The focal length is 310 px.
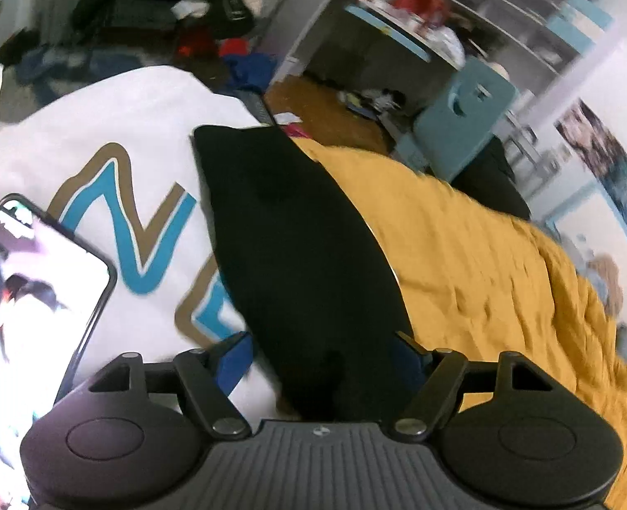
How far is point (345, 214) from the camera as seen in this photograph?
0.871 ft

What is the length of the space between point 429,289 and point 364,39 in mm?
2273

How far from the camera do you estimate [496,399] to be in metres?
0.060

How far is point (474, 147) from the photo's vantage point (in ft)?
2.725

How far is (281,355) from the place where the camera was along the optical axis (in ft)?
0.581

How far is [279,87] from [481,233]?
5.279 feet

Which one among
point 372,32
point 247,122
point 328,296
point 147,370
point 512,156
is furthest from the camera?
point 372,32

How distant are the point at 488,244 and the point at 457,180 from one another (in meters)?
0.535

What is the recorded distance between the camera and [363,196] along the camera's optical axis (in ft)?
1.068

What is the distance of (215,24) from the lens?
1120mm

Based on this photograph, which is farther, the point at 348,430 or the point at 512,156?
the point at 512,156

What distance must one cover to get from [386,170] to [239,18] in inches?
53.23

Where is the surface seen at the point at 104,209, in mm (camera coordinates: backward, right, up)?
(-157, -129, 29)

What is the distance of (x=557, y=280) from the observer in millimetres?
622

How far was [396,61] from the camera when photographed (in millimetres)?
1945

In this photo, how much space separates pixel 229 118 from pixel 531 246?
786mm

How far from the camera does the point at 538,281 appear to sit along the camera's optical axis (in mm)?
602

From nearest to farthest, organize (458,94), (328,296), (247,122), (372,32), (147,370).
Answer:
(147,370)
(328,296)
(247,122)
(458,94)
(372,32)

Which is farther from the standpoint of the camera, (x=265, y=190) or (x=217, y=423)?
(x=265, y=190)

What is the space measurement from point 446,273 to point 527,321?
303mm

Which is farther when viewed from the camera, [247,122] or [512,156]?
[512,156]

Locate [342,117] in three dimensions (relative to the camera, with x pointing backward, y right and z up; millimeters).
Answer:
(-1843, 183, 890)

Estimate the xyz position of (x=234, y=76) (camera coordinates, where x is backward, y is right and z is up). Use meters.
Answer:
(-1.373, -0.413, 0.931)
